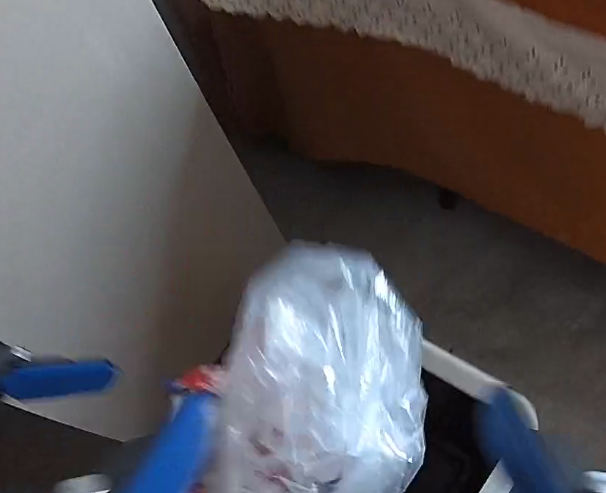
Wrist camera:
<question>How far is the spot at column 341, row 67 from where the picture was taken?
[a] 46.4 cm [b] 88.0 cm</question>
<answer>a</answer>
<question>The spot at column 241, row 242 is how far from the camera?
[a] 147.3 cm [b] 247.4 cm [c] 87.7 cm [d] 52.2 cm</question>
<answer>d</answer>
<question>Straight-line distance, the spot at column 341, row 67 to the spot at column 579, row 301?
[a] 64.9 cm [b] 45.2 cm</question>
<answer>b</answer>
<question>How far does the spot at column 355, row 214 lie from the point of view of this shot?
[a] 49.9 cm [b] 73.1 cm [c] 107.1 cm</question>
<answer>b</answer>
<question>Tell me the distance between the spot at column 241, row 242 and the spot at column 55, row 186.
[a] 25.0 cm [b] 94.6 cm [c] 12.8 cm [d] 48.6 cm</question>
<answer>a</answer>
<question>which one is more distant the spot at column 536, row 481 or the spot at column 244, row 129
[a] the spot at column 244, row 129 [b] the spot at column 536, row 481</question>
<answer>a</answer>
<question>distance camera the spot at column 55, row 186
[a] 145.8 cm [b] 317.9 cm [c] 30.7 cm [d] 66.9 cm</question>
<answer>c</answer>
<question>please estimate depth for the spot at column 579, row 301
[a] 82.3 cm [b] 36.8 cm [c] 55.1 cm [d] 123.1 cm</question>
<answer>c</answer>
